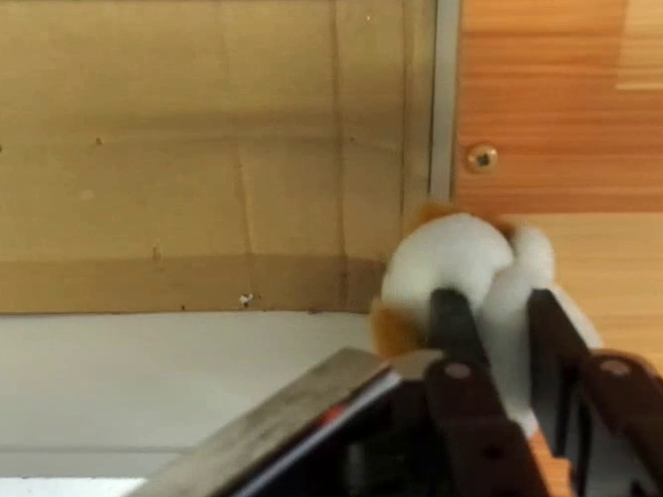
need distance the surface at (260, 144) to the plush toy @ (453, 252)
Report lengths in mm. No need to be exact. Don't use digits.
One hundred twenty-nine millimetres.
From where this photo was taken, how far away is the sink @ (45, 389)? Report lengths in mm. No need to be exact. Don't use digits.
Two hundred seventy-nine millimetres.
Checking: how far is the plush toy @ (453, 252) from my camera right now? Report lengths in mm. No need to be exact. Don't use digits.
One hundred seventy-one millimetres.
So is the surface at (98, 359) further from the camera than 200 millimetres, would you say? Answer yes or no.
Yes.
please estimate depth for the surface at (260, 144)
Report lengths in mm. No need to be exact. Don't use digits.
Two hundred eighty millimetres.
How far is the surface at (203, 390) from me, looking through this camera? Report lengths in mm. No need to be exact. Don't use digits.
Two hundred seventy-five millimetres.
